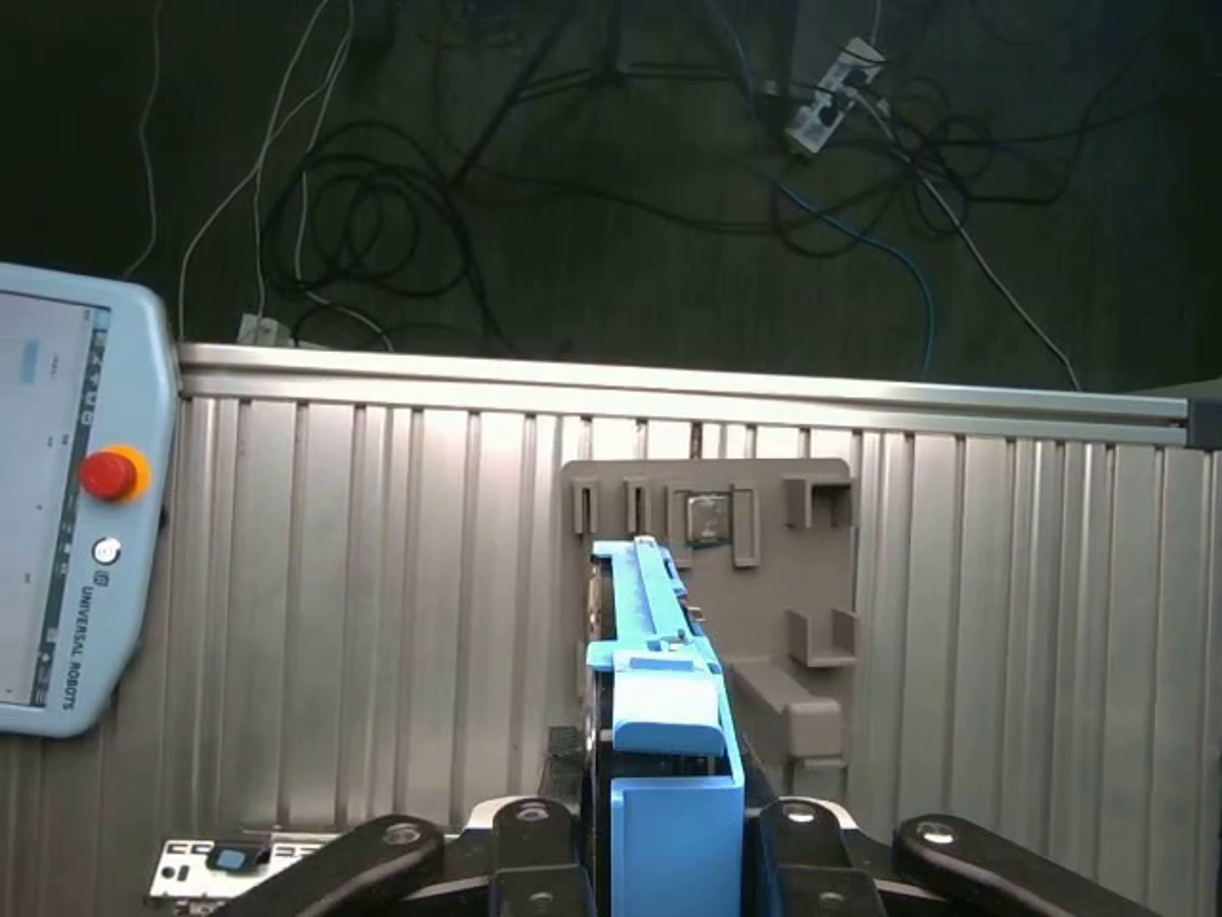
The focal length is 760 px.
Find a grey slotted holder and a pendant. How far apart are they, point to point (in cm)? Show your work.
Grey slotted holder: pixel (743, 556), depth ≈ 52.8 cm
Pendant: pixel (60, 535), depth ≈ 48.2 cm
Offset in the image plane ≈ 44.8 cm
Depth offset = 52.8 - 48.2 = 4.6 cm
Distance = √(offset in the image plane² + depth offset²) = √(44.8² + 4.6²) = 45.0 cm
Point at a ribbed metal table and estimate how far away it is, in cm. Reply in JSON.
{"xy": [382, 572], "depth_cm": 52.5}
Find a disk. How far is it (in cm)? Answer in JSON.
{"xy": [661, 715], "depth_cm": 11.2}
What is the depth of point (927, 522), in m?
0.554
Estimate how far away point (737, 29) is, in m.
1.382
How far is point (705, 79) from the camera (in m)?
1.381
